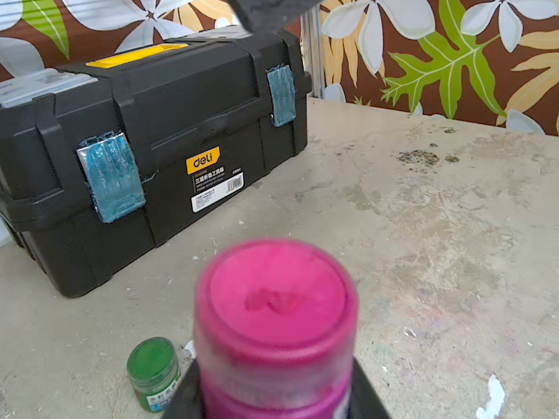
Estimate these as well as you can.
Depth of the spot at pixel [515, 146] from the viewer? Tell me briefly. It's roughly 54.6 cm from the lens.
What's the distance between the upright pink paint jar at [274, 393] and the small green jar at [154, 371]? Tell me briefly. Just about 23.3 cm.
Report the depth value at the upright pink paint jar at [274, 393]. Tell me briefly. It's roughly 6.8 cm from the lens.
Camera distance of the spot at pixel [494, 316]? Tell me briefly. Estimated at 31.8 cm.
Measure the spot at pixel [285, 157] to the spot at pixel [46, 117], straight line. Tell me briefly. Somewhere around 32.9 cm.
